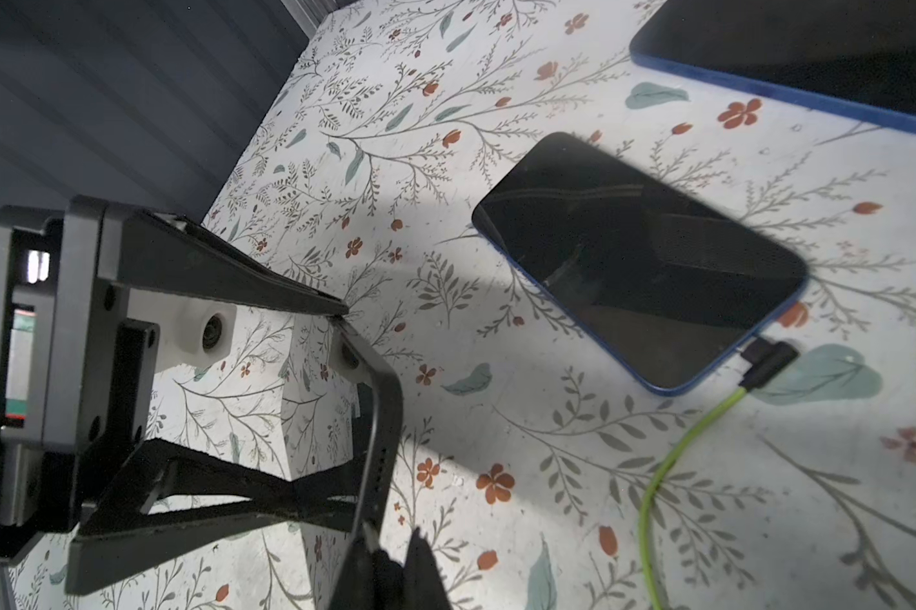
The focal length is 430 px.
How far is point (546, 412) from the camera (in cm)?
19.9
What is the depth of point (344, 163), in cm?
40.3
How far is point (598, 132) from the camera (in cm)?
25.5
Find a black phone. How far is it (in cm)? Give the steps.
Location: (656, 271)
Edges: (575, 320), (687, 196)
Apparent size = √((687 − 575)² + (320 − 196)²) = 167 px
True size ≈ 7.4 cm
Depth = focal length × true size ÷ apparent size = 430 × 7.4 ÷ 167 = 19.1 cm
